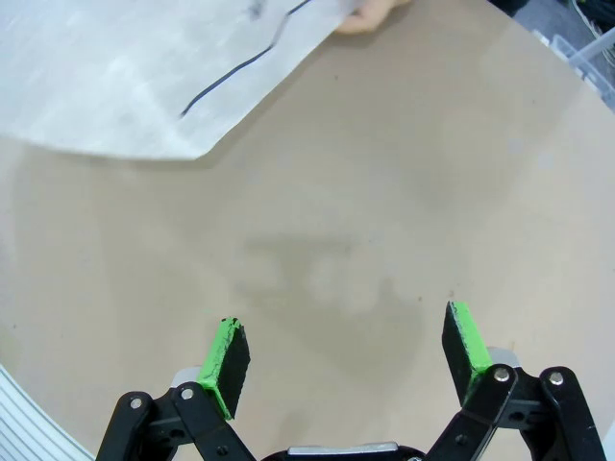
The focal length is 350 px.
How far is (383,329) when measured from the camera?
0.25 metres

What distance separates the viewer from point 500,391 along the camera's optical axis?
0.242ft

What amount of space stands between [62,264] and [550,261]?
1.396 feet

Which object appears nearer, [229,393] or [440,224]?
[229,393]

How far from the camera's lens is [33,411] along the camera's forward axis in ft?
0.72

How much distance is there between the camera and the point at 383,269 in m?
0.25

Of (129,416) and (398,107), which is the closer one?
(129,416)

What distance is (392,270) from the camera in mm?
254

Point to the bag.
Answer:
[144, 77]

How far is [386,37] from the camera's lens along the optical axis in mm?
272

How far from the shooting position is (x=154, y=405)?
8.4cm

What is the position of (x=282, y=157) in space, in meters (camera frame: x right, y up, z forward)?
(-0.019, 0.060, 0.256)

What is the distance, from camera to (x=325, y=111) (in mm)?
262

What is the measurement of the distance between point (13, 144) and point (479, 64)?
45.9cm

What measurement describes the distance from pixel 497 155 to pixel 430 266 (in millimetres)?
120

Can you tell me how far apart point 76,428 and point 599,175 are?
0.57 m

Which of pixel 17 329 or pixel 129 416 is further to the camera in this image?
pixel 17 329

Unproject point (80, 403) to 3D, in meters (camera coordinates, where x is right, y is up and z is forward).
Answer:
(-0.195, -0.143, 0.227)
